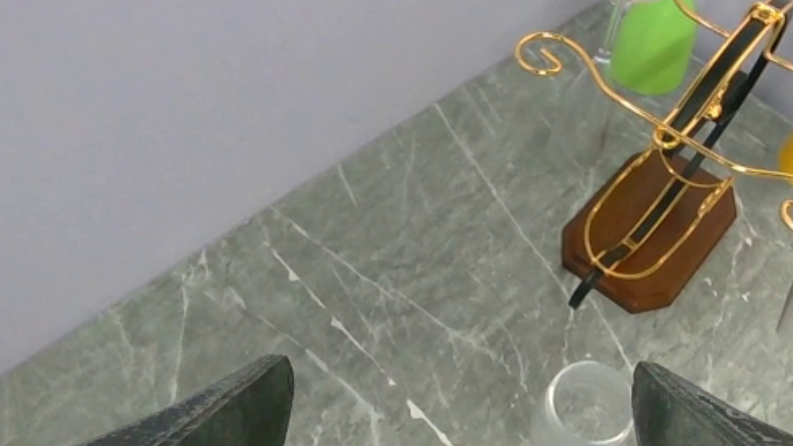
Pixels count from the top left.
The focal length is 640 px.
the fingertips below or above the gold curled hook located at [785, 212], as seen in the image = below
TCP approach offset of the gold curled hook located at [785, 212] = 0.207 metres
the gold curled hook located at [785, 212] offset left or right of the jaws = 0.191 metres to the right
